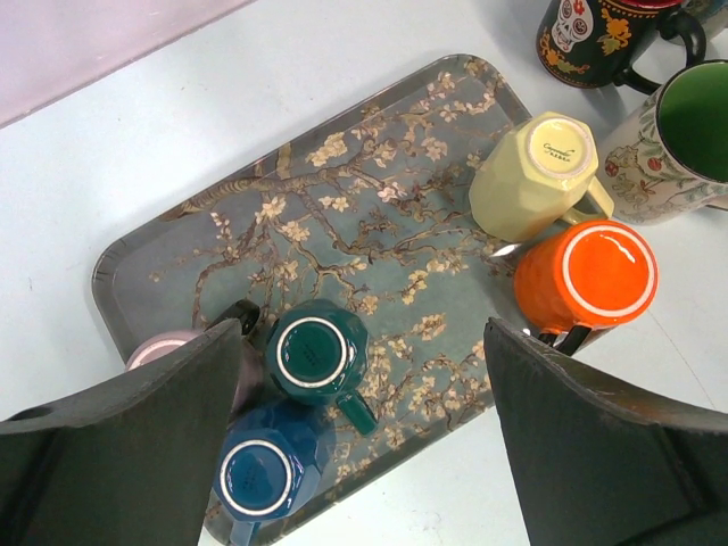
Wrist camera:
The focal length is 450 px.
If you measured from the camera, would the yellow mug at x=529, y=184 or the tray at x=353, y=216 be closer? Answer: The yellow mug
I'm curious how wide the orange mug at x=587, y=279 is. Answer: 0.08 metres
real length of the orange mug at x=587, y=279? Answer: 0.11 metres
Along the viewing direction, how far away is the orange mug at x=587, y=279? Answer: 0.33 metres
